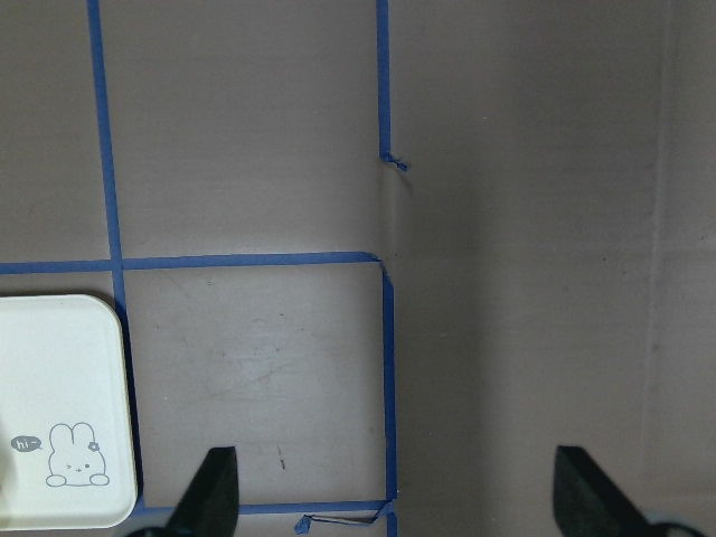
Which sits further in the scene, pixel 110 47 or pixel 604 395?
pixel 604 395

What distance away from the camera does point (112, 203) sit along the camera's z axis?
45.2 cm

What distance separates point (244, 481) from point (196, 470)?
4.6cm

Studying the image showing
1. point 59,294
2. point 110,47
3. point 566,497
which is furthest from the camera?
point 59,294

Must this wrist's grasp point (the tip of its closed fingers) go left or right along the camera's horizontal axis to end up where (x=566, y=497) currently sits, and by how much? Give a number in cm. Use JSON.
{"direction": "right", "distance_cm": 4.2}

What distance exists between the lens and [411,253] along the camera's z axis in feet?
1.514

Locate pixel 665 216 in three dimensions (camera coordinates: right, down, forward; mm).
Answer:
(270, -48, 459)

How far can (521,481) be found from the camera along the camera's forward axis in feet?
1.620

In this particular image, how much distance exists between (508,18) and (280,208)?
25.1 cm

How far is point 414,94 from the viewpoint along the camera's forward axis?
442 mm

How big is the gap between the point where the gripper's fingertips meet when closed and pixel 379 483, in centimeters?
36.2

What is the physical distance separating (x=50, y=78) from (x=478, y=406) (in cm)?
47.2

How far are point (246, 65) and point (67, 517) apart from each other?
450 millimetres

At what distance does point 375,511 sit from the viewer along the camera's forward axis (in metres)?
0.496

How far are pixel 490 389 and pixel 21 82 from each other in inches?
19.31

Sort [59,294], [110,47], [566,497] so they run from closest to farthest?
1. [566,497]
2. [110,47]
3. [59,294]

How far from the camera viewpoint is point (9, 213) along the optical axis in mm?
452

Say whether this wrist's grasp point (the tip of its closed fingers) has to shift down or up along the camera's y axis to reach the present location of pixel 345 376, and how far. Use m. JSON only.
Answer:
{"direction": "down", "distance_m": 0.040}

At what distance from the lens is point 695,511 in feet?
1.643

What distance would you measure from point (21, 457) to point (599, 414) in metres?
0.541

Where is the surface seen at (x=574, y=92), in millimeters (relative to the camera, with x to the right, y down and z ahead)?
(183, -153, 443)

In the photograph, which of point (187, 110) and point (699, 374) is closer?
point (187, 110)

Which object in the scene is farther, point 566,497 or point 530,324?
point 530,324

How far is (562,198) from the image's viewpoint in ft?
1.496

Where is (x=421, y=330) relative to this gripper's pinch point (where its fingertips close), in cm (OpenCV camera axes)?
(4.2, -0.3, 31.1)

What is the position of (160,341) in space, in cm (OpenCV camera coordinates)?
(-18.1, 6.4, 47.0)

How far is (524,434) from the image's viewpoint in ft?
1.597
